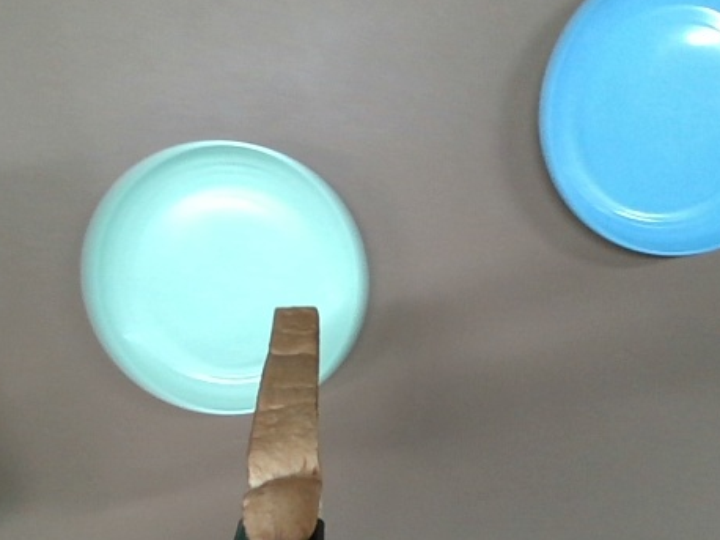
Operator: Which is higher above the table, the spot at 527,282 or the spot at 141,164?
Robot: spot at 141,164
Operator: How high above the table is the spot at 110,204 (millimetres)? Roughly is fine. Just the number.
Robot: 21
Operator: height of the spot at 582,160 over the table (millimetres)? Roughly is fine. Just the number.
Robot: 17
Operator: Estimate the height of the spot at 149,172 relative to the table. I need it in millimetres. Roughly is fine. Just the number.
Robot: 19
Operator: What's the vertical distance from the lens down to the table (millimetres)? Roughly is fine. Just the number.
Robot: 453
